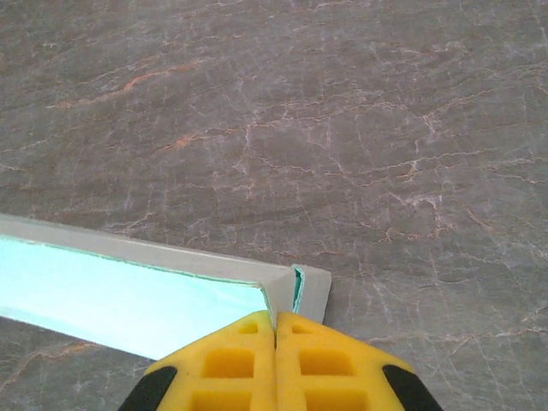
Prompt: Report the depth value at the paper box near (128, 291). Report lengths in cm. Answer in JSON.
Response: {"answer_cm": 11.8}

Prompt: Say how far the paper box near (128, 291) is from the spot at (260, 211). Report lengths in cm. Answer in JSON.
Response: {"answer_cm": 14.3}

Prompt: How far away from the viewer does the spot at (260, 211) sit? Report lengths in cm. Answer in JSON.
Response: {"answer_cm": 25.3}

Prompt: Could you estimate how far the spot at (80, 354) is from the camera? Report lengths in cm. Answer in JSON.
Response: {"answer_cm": 23.0}

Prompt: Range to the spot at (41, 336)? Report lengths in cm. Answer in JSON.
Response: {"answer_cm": 24.2}

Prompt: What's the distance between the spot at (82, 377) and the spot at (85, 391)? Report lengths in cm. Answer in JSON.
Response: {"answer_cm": 1.0}

